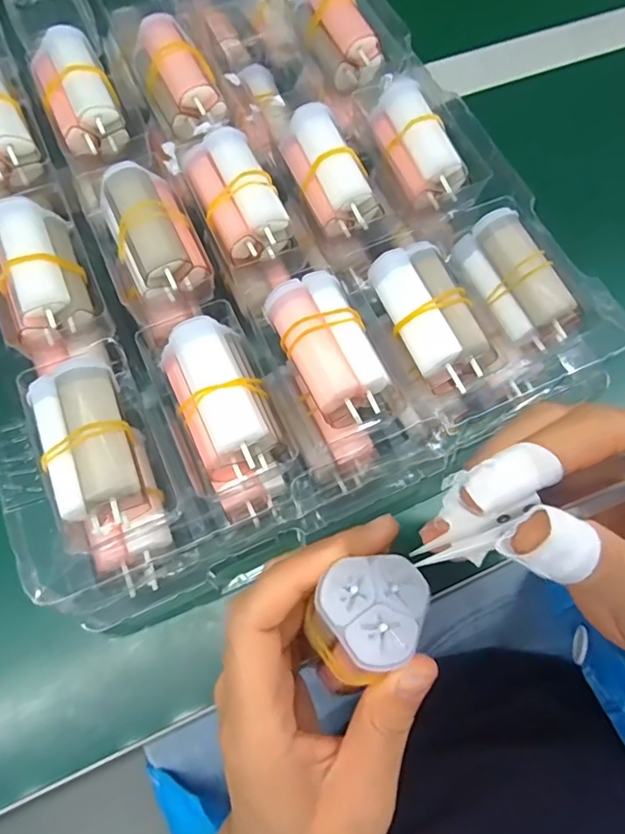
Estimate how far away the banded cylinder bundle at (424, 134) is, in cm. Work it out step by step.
Opposite edges: (391, 79), (453, 201)
Real span ≈ 7.3 cm
Apparent span = √((453 − 391)² + (201 − 79)²) = 137 px
Focal length ≈ 520 px
Distance = focal length × real span ÷ apparent span = 520 × 7.3 ÷ 137 = 27.7 cm
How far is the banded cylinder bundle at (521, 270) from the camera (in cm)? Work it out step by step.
Opposite edges: (480, 219), (562, 341)
Real span ≈ 7.2 cm
Apparent span = √((562 − 480)² + (341 − 219)²) = 147 px
Distance = focal length × real span ÷ apparent span = 520 × 7.2 ÷ 147 = 25.5 cm
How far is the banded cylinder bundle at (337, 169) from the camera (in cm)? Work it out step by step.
Opposite edges: (300, 105), (364, 230)
Real span ≈ 7.3 cm
Apparent span = √((364 − 300)² + (230 − 105)²) = 140 px
Distance = focal length × real span ÷ apparent span = 520 × 7.3 ÷ 140 = 27.1 cm
